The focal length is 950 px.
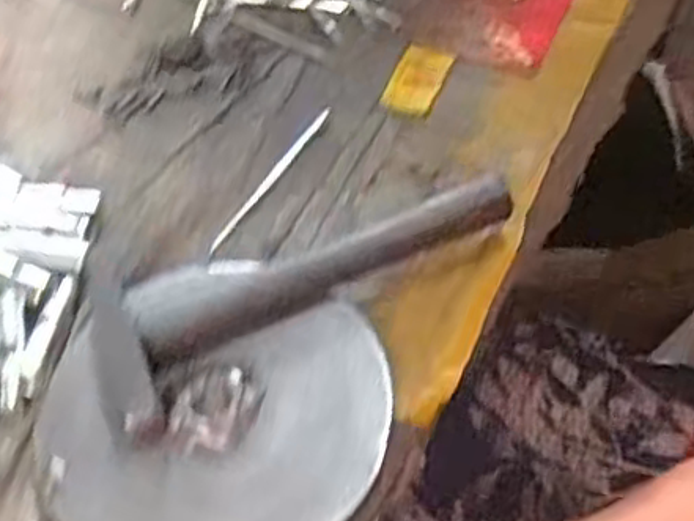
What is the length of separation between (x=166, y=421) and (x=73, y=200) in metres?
0.124

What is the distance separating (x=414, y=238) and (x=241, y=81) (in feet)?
0.474

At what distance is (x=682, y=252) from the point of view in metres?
0.835

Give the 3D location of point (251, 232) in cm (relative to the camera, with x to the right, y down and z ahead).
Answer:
(-4.2, -1.2, 41.6)

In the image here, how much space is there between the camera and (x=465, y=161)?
431mm

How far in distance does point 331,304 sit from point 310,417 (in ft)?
0.162

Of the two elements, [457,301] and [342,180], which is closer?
[457,301]

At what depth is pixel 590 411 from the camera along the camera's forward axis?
48.3cm

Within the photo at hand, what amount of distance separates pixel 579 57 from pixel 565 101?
0.032 m

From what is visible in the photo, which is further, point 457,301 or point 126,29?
point 126,29

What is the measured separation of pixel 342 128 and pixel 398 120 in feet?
0.090

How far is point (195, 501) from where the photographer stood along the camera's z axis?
1.095 feet

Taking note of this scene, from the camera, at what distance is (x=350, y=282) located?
38.5cm

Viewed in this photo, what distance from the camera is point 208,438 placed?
0.347m

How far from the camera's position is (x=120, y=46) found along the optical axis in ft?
1.618

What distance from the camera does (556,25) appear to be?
0.485 metres

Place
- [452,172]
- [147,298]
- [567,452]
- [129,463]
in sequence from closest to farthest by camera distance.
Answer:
1. [129,463]
2. [147,298]
3. [452,172]
4. [567,452]

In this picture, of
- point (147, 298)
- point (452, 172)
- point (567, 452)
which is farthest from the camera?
point (567, 452)

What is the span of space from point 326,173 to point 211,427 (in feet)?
0.457

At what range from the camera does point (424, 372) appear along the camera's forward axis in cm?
37.2

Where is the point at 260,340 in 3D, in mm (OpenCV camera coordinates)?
(-33, 31, 371)

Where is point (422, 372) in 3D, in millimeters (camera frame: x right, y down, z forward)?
(30, 43, 371)

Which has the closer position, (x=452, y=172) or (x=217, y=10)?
(x=452, y=172)
